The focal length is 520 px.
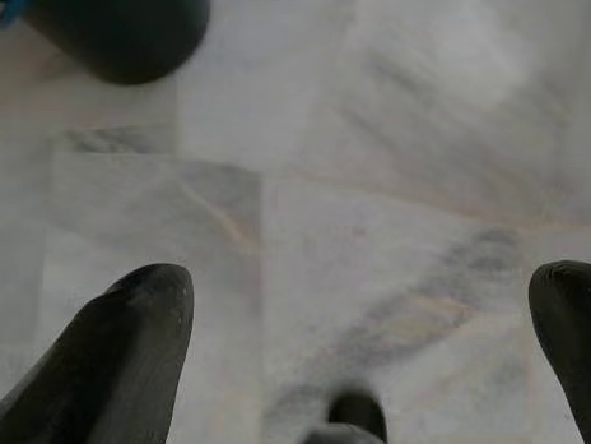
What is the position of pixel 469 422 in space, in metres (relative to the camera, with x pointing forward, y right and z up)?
(0.605, 0.205, -0.237)

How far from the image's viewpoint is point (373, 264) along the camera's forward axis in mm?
662

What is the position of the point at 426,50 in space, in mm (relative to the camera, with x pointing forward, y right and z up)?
(722, 179, 236)

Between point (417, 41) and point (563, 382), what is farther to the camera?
point (417, 41)

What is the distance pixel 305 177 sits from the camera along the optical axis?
70.0 cm

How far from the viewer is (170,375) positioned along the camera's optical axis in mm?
88

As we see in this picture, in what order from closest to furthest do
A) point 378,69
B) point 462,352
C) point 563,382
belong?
point 563,382 < point 462,352 < point 378,69

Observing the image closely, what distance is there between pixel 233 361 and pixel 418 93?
1.418 ft

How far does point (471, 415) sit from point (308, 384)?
197mm

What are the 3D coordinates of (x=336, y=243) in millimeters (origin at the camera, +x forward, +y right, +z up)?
(675, 53, -27)

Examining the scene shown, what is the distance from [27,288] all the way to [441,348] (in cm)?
58.8

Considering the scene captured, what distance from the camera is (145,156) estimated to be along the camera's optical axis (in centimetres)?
75.8

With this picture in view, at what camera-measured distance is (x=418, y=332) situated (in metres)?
0.636

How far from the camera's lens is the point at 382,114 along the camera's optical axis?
0.708m

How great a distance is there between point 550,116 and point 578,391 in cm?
67.9

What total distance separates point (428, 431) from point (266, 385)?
0.203m

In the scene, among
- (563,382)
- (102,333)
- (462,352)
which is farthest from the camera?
(462,352)

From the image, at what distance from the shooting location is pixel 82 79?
824mm

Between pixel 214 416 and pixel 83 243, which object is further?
pixel 83 243

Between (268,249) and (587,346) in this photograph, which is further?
(268,249)

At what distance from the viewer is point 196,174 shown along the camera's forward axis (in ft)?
2.390

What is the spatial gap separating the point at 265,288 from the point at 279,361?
0.094 meters

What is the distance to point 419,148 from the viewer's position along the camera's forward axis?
69.0cm
